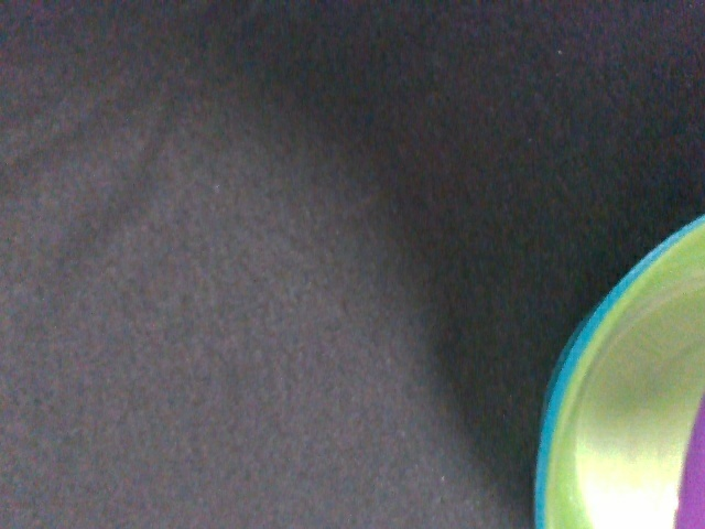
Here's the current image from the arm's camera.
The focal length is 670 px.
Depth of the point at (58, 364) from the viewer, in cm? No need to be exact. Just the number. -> 18
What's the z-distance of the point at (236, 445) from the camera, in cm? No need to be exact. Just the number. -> 17
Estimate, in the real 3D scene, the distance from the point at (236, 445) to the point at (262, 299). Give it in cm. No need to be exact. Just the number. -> 4
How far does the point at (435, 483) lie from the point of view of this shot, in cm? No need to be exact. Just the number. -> 17
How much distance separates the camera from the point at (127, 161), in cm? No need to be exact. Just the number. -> 18
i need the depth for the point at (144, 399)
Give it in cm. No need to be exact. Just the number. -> 17
